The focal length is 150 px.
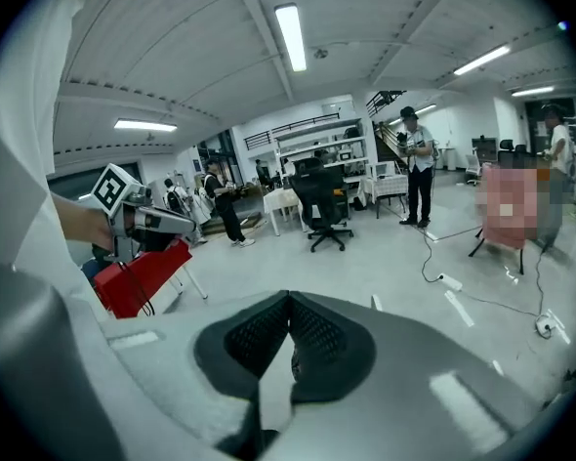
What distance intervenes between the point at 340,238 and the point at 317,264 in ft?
1.98

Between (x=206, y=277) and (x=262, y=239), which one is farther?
(x=262, y=239)

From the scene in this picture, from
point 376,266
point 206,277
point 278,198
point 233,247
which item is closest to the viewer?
point 376,266

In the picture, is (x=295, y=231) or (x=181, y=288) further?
(x=295, y=231)

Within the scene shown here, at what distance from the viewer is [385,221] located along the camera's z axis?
6.962 ft

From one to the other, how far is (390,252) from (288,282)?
1.19 meters

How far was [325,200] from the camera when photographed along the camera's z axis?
156.4 cm

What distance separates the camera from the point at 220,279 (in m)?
1.82

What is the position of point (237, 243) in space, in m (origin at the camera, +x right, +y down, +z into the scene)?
(-0.954, 0.256, 2.723)

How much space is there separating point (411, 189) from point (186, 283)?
3452 millimetres

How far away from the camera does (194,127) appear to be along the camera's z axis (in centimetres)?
287.5

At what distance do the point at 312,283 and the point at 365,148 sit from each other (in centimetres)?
310.4

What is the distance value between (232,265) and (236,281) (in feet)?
1.44

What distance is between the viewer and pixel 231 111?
2835mm

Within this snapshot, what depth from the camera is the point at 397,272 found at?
3.914 ft

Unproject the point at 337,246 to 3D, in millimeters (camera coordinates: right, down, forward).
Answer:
(650, 217, 1896)

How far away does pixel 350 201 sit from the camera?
117.76 inches

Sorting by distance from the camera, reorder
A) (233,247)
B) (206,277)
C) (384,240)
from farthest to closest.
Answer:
(233,247) > (206,277) > (384,240)

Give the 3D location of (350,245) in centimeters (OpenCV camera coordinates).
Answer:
(80.9, 20.1, 181.8)

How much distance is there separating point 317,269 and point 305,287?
287 mm

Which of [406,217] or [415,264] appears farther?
[406,217]

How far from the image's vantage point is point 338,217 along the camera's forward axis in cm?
160.3

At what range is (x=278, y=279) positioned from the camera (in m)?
1.59
